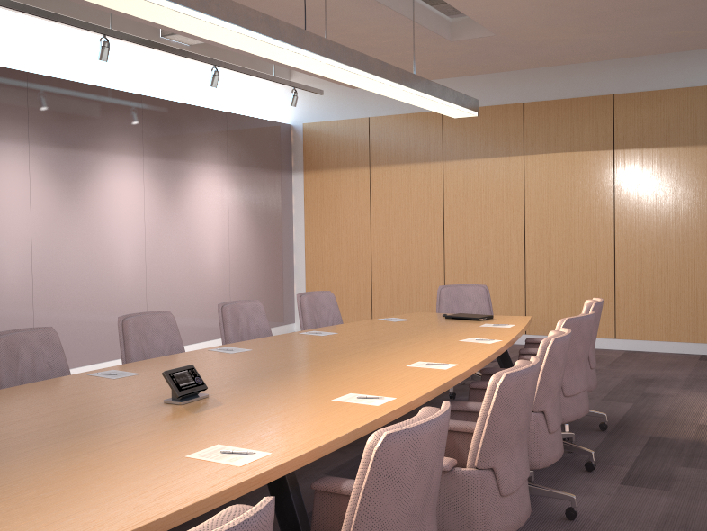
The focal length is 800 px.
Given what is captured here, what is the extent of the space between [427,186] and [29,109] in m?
5.16

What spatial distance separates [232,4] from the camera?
3617 millimetres

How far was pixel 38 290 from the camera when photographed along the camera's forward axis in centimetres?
767

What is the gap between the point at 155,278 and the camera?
9110 mm

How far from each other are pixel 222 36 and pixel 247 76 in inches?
304

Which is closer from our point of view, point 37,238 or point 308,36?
point 308,36

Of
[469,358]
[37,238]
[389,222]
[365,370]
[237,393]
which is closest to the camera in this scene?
[237,393]

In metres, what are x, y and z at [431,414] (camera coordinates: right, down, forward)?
(0.23, 0.43, 2.33)

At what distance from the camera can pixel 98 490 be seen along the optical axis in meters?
2.27

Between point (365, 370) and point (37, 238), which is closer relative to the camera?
point (365, 370)

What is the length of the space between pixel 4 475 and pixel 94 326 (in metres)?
6.12

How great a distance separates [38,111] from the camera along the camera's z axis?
7.65 metres

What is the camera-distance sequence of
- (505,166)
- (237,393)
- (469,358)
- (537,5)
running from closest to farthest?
(237,393), (469,358), (537,5), (505,166)

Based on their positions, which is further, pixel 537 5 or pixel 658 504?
pixel 537 5

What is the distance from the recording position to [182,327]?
31.3ft

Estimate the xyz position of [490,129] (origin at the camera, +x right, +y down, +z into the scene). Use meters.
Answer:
(1.75, -1.75, 10.21)

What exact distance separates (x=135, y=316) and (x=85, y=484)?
2.95 meters

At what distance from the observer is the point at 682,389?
286 inches

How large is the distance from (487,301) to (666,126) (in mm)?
3547

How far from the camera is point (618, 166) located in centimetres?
949

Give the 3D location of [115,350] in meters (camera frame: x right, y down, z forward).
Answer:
(-2.57, 0.92, 8.58)

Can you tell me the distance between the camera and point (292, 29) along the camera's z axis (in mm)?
4066

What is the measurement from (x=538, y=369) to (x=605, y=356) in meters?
6.36
